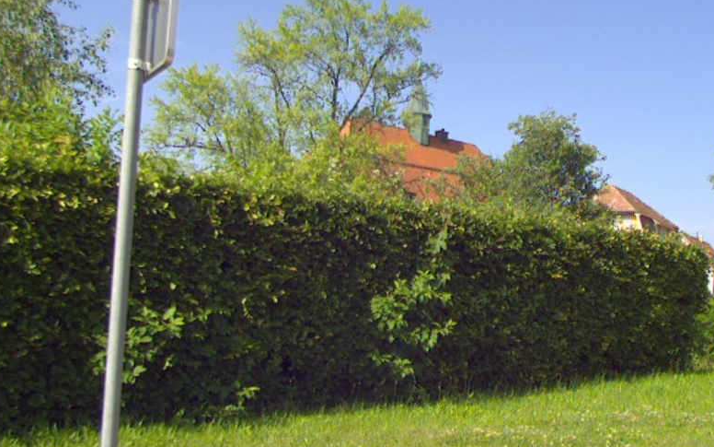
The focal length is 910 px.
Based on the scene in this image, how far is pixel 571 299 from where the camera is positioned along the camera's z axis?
39.6 ft

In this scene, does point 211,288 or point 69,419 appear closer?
point 69,419

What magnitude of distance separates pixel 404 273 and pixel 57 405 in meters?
3.93

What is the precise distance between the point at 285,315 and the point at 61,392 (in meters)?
2.29

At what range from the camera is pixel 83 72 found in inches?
404

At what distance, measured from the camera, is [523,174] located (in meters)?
29.8

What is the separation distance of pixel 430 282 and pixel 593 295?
350cm

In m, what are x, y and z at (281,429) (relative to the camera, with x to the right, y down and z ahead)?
(-0.61, 1.61, 7.37)

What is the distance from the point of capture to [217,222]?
822 cm

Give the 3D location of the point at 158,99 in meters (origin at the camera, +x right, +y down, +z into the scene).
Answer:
(-8.40, -4.99, 39.50)

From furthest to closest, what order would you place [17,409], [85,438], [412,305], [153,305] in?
[412,305] > [153,305] > [17,409] > [85,438]

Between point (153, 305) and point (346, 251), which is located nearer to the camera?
point (153, 305)

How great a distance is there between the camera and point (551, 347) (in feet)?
38.4

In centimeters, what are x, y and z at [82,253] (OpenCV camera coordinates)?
(-218, 24, 730)

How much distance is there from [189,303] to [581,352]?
6334 mm

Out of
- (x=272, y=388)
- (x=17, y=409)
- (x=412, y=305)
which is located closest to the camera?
(x=17, y=409)

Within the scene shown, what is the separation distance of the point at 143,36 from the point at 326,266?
569 centimetres

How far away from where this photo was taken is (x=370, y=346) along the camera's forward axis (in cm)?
941

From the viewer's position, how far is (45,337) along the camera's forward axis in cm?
713

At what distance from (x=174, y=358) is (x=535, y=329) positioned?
5321 millimetres

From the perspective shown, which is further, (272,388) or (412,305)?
(412,305)

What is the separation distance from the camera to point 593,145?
28.6 meters

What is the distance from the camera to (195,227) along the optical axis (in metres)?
8.11
